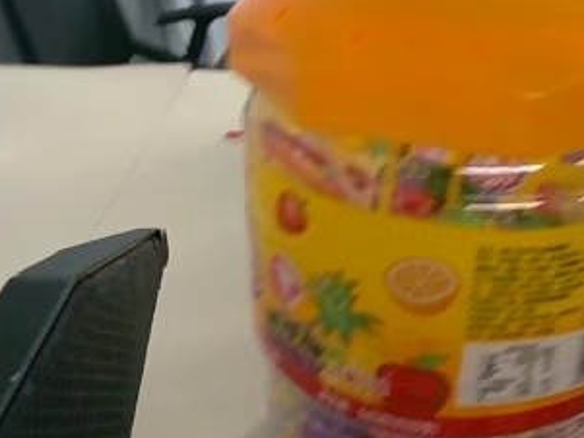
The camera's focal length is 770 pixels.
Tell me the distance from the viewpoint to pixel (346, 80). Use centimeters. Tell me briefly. Around 17.9 cm.
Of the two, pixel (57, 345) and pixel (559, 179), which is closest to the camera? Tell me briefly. Going with pixel (57, 345).
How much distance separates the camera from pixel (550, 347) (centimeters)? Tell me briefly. It's about 19.7 cm away.
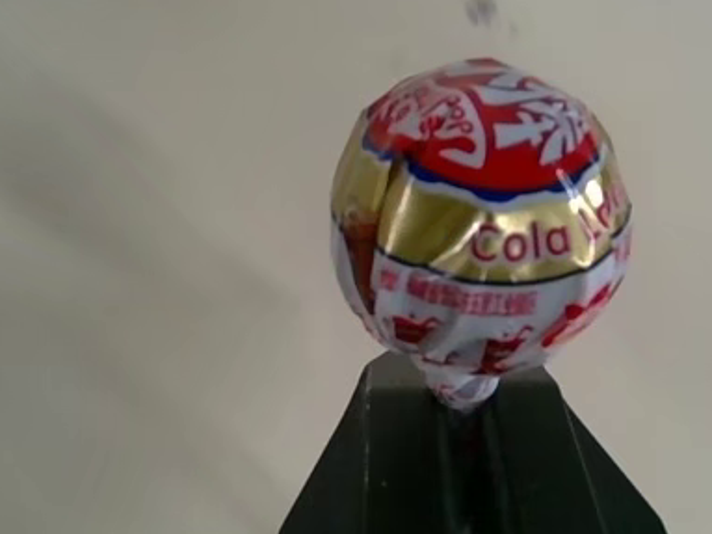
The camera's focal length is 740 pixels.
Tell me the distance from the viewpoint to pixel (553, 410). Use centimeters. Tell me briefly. Around 7.3 cm.
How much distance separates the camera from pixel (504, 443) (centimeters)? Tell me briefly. It's about 6.9 cm away.
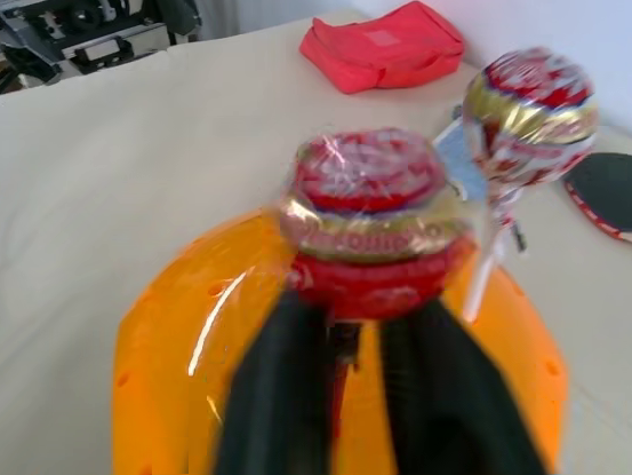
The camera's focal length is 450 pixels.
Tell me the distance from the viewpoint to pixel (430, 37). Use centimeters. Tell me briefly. Around 65.6 cm.
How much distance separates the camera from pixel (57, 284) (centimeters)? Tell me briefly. It's about 36.5 cm away.
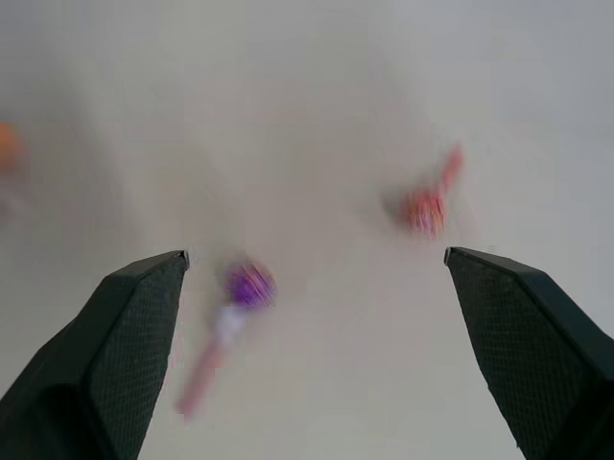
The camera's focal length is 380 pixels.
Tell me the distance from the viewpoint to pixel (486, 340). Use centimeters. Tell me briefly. Around 8.2 cm.
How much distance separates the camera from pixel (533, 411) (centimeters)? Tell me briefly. It's about 6.6 cm away.
